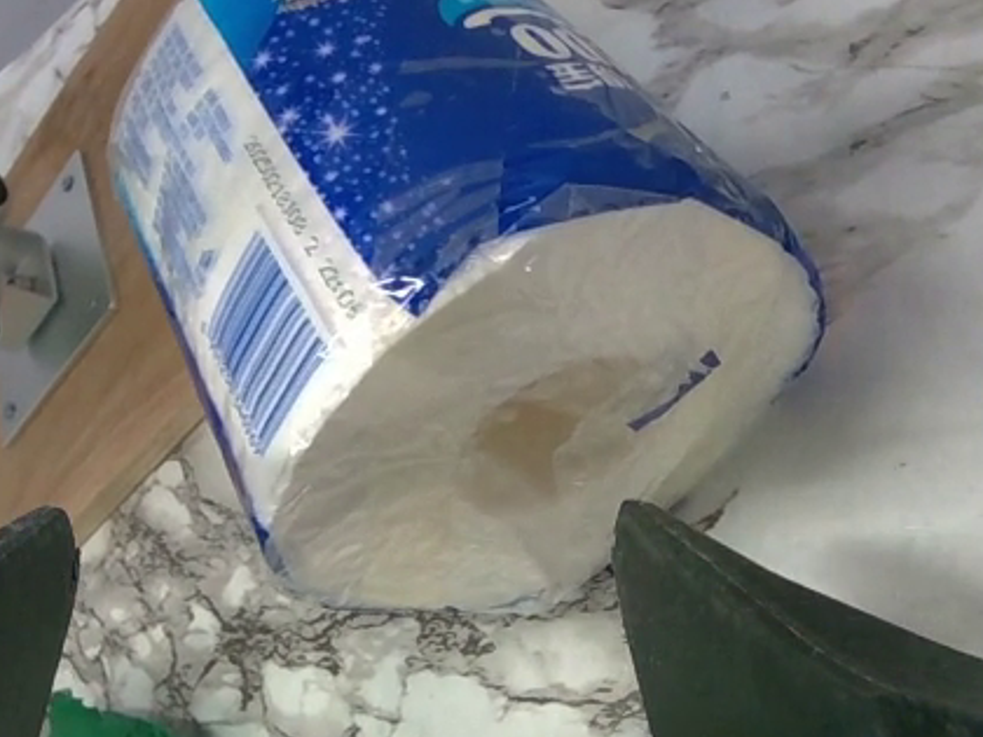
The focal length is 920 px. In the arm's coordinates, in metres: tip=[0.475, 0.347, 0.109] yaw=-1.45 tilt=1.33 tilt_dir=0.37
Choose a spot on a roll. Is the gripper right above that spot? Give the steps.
Roll: at (483, 310)
Going straight down, the gripper lands at: (340, 528)
Gap right in the image ≈ 0.040 m
Gap up in the image ≈ 0.021 m
Image right, in the arm's axes = (cos(yaw), sin(yaw)) = (cos(-1.45), sin(-1.45)) = (0.121, -0.993)
Image up, in the arm's axes = (-sin(yaw), cos(yaw)) = (0.993, 0.121)
Move = gap right · image right + gap up · image up = 0.040 · (0.121, -0.993) + 0.021 · (0.993, 0.121) = (0.026, -0.037) m
New position = tip + move = (0.475, 0.347) + (0.026, -0.037) = (0.501, 0.310) m
Distance to move = √(0.026² + (-0.037)²) = 0.045 m
Lined up (within 0.02 m)? 0.045 ≥ 0.02, so no
